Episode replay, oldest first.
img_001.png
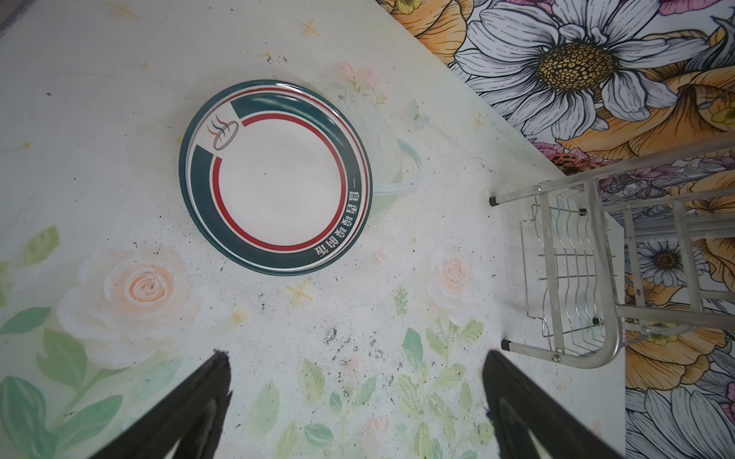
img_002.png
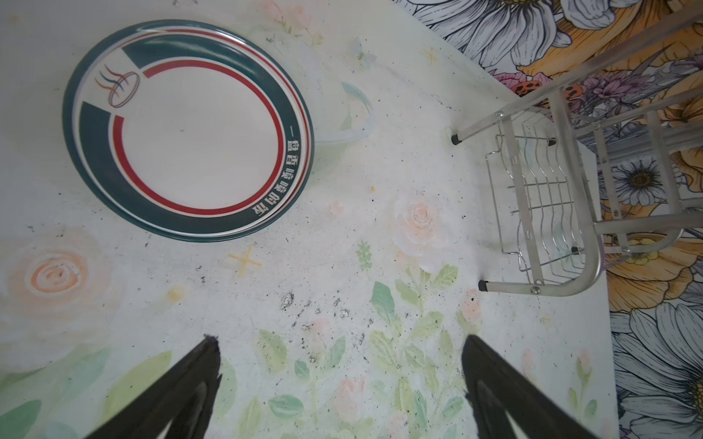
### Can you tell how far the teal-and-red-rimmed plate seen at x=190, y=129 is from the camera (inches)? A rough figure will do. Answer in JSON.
{"answer_in": 10}

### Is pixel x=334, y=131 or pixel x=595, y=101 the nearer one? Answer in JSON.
{"answer": "pixel x=334, y=131"}

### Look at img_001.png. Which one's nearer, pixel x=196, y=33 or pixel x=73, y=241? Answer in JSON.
{"answer": "pixel x=73, y=241"}

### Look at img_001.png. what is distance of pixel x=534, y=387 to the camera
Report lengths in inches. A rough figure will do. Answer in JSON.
{"answer_in": 3}

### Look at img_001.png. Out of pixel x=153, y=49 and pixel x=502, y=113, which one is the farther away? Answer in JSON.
{"answer": "pixel x=502, y=113"}

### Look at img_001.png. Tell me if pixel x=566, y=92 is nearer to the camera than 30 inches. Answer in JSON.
{"answer": true}

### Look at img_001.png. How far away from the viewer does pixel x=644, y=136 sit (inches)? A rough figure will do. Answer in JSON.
{"answer_in": 19}

